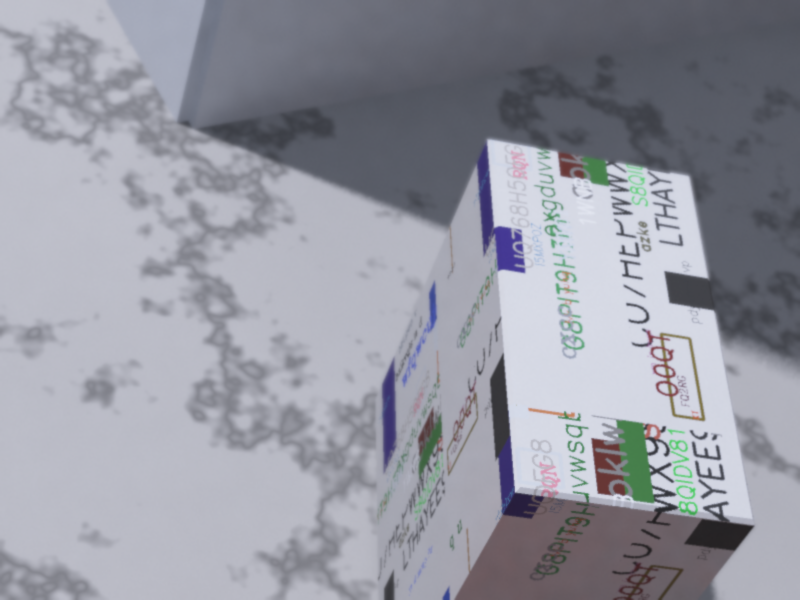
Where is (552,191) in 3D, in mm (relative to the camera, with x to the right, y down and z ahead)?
(32, -23, 358)

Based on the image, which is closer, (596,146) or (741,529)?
(741,529)

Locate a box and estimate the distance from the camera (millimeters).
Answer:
(561,396), 322 millimeters

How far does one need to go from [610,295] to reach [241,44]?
164 millimetres

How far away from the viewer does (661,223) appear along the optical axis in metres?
0.361

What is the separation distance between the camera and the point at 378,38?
490 millimetres

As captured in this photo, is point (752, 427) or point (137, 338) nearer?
point (137, 338)

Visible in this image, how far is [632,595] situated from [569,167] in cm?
9.3

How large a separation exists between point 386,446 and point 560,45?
0.591 ft

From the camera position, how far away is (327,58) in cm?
48.6

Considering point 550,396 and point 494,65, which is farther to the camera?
point 494,65

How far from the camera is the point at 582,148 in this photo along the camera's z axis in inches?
20.52

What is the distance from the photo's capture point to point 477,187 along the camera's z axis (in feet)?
1.201

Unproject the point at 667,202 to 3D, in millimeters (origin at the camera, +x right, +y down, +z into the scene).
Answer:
(58, -21, 366)

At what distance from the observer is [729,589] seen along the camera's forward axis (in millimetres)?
427

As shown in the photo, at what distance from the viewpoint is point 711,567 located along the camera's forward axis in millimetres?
326

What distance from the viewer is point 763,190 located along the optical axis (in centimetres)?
53.1

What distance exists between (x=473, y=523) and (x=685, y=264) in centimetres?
7.4
